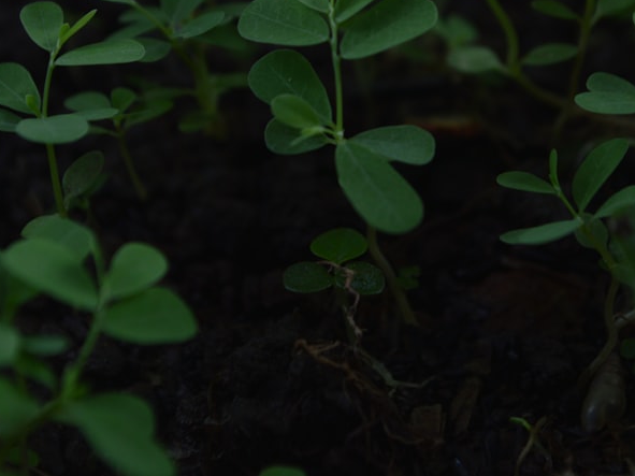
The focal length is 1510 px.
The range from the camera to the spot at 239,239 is 0.274m.
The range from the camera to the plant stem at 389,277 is 0.246m.
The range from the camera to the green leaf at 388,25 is 0.240m.
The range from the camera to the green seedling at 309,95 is 0.238m.
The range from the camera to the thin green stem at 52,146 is 0.240m.
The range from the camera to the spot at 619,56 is 0.316m.
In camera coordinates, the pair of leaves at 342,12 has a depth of 0.241m.
